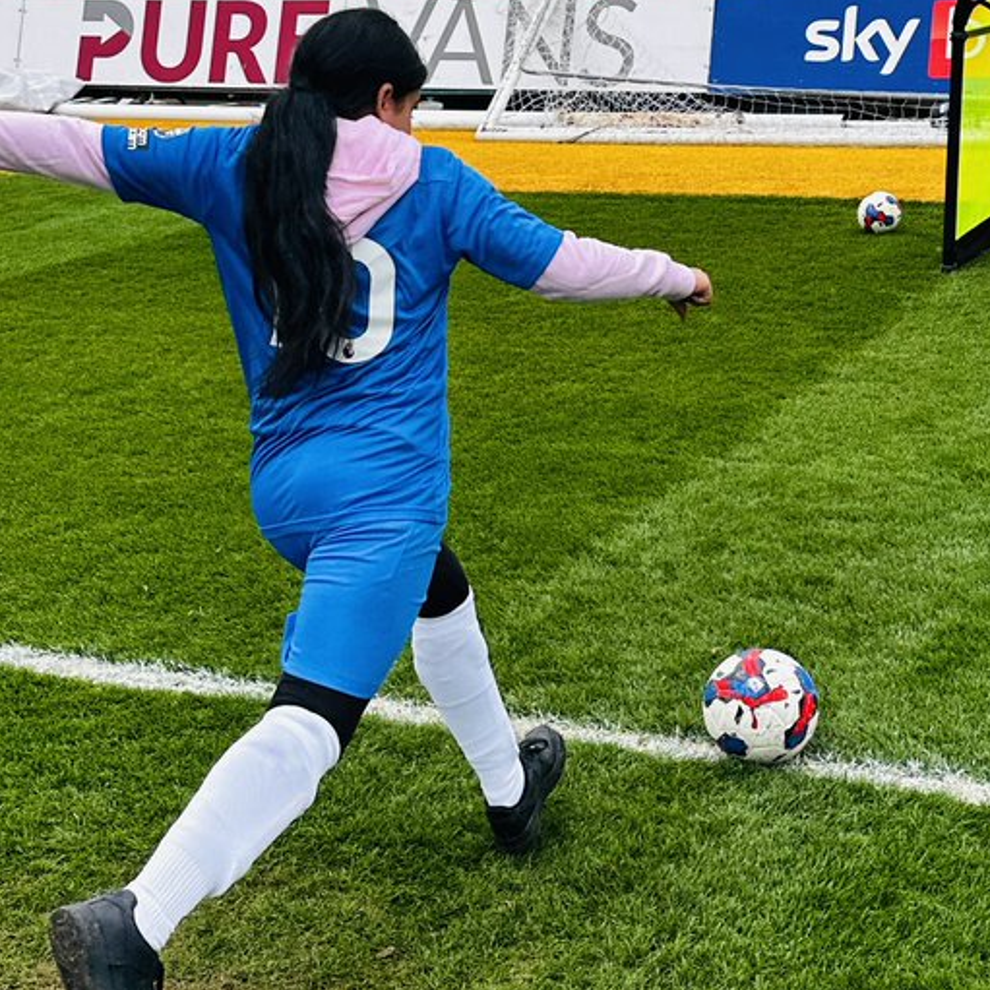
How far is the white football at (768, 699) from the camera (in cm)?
421.9
